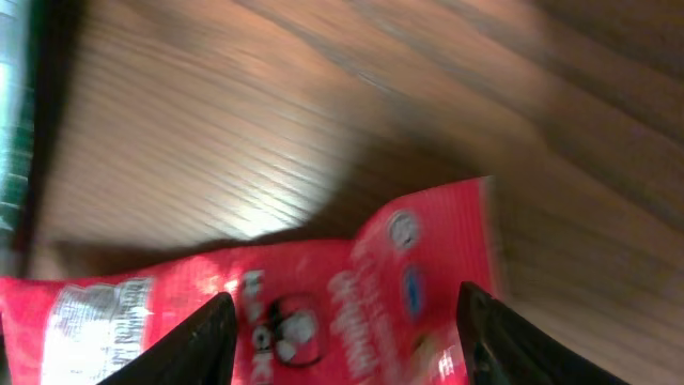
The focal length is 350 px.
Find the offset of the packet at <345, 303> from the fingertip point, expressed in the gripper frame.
2 millimetres to the right; 3 millimetres up; 3 millimetres forward

